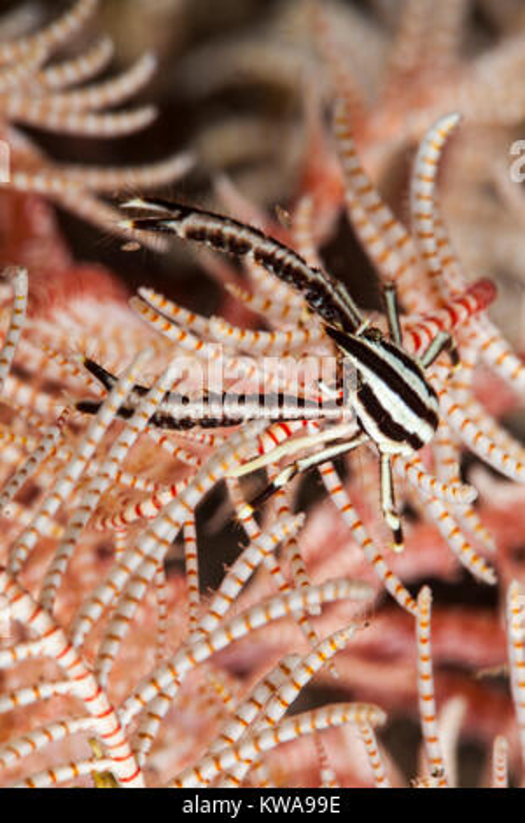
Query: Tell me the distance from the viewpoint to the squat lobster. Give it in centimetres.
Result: approx. 9.2cm
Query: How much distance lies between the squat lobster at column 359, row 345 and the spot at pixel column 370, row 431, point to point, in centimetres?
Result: approx. 0.7cm
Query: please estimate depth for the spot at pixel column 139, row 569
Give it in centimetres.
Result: approx. 8.5cm
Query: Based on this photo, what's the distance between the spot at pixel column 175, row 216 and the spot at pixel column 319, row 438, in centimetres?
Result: approx. 2.1cm
